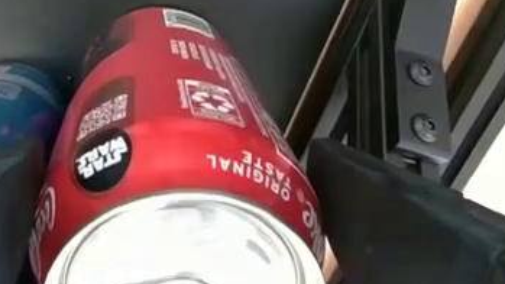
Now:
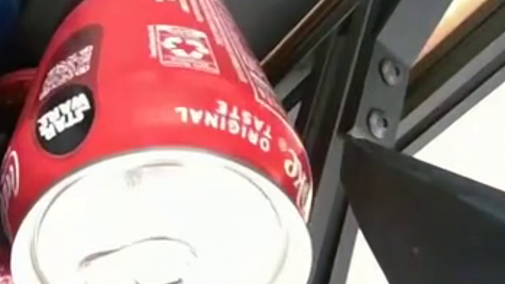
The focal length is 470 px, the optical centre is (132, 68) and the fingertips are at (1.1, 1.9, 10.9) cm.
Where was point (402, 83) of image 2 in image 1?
[438, 82]
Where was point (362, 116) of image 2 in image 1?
[405, 123]
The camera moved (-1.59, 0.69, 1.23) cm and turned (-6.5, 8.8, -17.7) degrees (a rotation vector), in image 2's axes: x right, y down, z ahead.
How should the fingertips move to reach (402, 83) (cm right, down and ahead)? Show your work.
Match in image 1: (438, 82)
Lens distortion: small
Without the rotation = (438, 82) rotated by (6.5, -8.8, 17.7) degrees = (334, 104)
Disparity in x = 334 − 402 = -68 px
Pixels from centre = 334 − 132 = 202 px
Depth = (focal length × move right − pixels from centre × move ahead) ÷ disparity = (470 × (-1.59) − 202 × 1.23) ÷ (-68) = (-747.3 − 248.46) ÷ (-68) = -995.76 ÷ (-68) = 14.6 cm
Right of the camera = (x − centre x) × depth ÷ focal length = (402 − 132) × 14.6 ÷ 470 = 8.4 cm
Down from the camera = (y − centre y) × depth ÷ focal length = (83 − 68) × 14.6 ÷ 470 = 0.5 cm
Offset = (right, down, depth) − fingertips = (8.4, 0.5, 14.6) − (1.1, 1.9, 10.9) = (7.3, -1.4, 3.7) cm
Between the fingers? no
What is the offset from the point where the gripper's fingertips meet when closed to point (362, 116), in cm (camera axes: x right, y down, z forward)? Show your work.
Match in image 1: (405, 123)
Lens distortion: small
Without the rotation = (405, 123) rotated by (6.5, -8.8, 17.7) degrees = (295, 131)
Disparity in x = 295 − 362 = -67 px
Pixels from centre = 295 − 132 = 163 px
Depth = (focal length × move right − pixels from centre × move ahead) ÷ disparity = (470 × (-1.59) − 163 × 1.23) ÷ (-67) = (-747.3 − 200.49) ÷ (-67) = -947.79 ÷ (-67) = 14.1 cm
Right of the camera = (x − centre x) × depth ÷ focal length = (362 − 132) × 14.1 ÷ 470 = 6.9 cm
Down from the camera = (y − centre y) × depth ÷ focal length = (116 − 68) × 14.1 ÷ 470 = 1.4 cm
Offset = (right, down, depth) − fingertips = (6.9, 1.4, 14.1) − (1.1, 1.9, 10.9) = (5.8, -0.5, 3.2) cm
Between the fingers? no
